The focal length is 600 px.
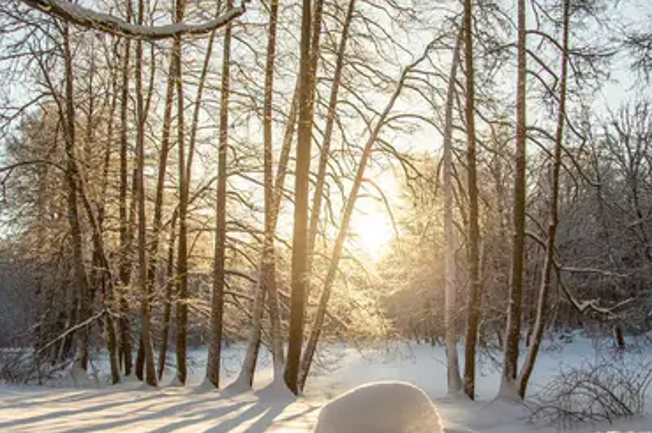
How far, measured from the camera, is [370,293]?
42.0 feet

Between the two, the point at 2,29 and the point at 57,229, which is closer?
the point at 2,29

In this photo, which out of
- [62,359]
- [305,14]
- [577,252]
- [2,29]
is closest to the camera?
[305,14]

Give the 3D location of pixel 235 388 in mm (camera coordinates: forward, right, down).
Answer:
(11249, -1700, 3244)

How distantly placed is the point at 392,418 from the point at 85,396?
26.6ft

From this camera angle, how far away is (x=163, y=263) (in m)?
15.3

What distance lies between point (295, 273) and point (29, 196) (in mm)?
9169

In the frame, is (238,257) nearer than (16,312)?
Yes

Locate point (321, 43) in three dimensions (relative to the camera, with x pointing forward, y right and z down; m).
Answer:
(11.74, -0.07, -3.37)

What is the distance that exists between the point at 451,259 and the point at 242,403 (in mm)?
4726

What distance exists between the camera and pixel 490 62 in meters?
11.4

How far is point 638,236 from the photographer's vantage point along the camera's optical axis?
68.1 ft

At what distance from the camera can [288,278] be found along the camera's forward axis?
40.7 feet

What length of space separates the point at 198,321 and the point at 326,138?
19.3ft

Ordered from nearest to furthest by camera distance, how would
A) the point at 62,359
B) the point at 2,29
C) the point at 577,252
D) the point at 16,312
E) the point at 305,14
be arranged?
1. the point at 305,14
2. the point at 2,29
3. the point at 62,359
4. the point at 577,252
5. the point at 16,312

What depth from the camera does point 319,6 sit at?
10789 mm

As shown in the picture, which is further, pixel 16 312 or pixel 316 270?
pixel 16 312

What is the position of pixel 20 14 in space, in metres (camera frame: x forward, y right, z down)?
(12.40, -6.09, -4.02)

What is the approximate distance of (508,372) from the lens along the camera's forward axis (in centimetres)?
1024

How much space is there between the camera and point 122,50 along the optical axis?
587 inches

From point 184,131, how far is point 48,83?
3.53m

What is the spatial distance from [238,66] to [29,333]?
10648mm

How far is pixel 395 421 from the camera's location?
407 centimetres
